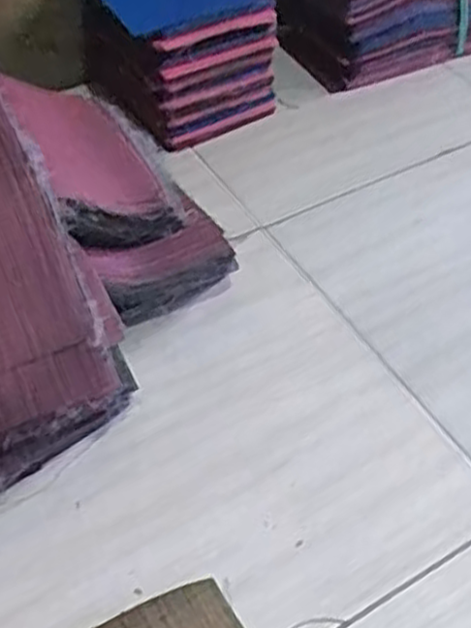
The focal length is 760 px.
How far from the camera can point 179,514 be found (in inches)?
24.48

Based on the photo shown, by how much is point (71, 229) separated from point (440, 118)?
1.810 ft

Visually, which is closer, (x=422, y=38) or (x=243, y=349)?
(x=243, y=349)

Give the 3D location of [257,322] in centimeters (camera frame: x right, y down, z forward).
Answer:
(2.1, 0.8, 74.7)

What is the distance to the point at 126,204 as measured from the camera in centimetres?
68.8

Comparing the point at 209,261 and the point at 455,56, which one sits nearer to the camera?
the point at 209,261

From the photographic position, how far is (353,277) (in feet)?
2.587

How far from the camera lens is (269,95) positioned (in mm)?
986

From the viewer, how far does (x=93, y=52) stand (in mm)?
1011

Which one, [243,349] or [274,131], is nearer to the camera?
[243,349]

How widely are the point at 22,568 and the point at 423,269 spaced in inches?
18.62

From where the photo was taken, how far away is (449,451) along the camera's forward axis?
640mm

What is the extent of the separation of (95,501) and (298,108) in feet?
1.998

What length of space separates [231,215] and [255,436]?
0.277 metres

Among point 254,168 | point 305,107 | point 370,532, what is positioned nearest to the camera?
point 370,532

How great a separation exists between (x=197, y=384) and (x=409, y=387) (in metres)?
0.193

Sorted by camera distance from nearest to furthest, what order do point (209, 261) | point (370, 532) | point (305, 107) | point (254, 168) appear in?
point (370, 532) < point (209, 261) < point (254, 168) < point (305, 107)

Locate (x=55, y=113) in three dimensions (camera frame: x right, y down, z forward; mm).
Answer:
(-180, -201, 769)

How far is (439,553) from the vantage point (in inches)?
23.00

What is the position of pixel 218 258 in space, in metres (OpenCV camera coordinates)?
(-0.016, -0.053, 0.729)

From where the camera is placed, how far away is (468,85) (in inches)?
40.84

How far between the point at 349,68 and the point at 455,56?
0.175 metres

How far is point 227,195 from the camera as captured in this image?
0.883 meters
